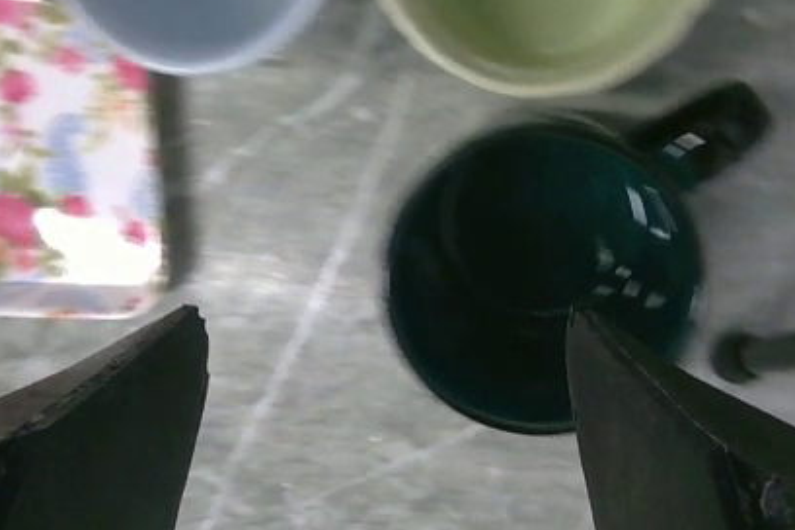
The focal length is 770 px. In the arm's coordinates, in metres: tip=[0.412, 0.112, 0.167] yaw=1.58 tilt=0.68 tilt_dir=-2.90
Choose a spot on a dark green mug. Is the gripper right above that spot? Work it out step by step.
Dark green mug: pixel (556, 215)
Spot straight below the gripper: (469, 203)
Offset right in the picture ≈ 0.031 m
Offset up in the picture ≈ -0.004 m
Picture right, in the arm's axes = (cos(yaw), sin(yaw)) = (cos(1.58), sin(1.58)) = (-0.009, 1.000)
Picture up, in the arm's axes = (-sin(yaw), cos(yaw)) = (-1.000, -0.009)
Move = offset right · picture right + offset up · picture up = 0.031 · (-0.009, 1.000) + (-0.004) · (-1.000, -0.009) = (0.004, 0.031) m
Target = tip + move = (0.412, 0.112) + (0.004, 0.031) = (0.416, 0.143) m
Length of the move = √(0.004² + 0.031²) = 0.031 m
Lined up (within 0.02 m)? 0.031 ≥ 0.02, so no
